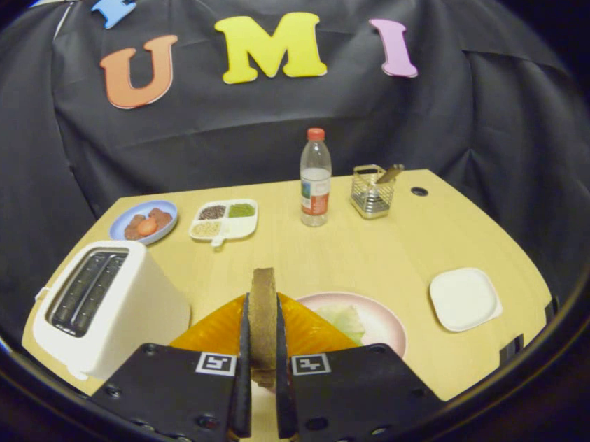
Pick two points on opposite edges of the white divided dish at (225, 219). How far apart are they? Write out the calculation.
Real size ≈ 16.1 cm
Edge pixels: (190, 226), (257, 220)
Apparent size = √((257 - 190)² + (226 - 220)²) = 67 px
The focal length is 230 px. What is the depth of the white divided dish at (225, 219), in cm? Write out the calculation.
Distance from the camera = focal length · real size / apparent size = 230 · 16.1 / 67 = 55.3 cm
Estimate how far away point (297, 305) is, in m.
0.12
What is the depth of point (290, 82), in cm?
67.1
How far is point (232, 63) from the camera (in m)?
0.63
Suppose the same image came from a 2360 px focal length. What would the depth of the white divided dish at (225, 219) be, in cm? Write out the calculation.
Distance from the camera = focal length · real size / apparent size = 2360 · 16.1 / 67 = 567.1 cm
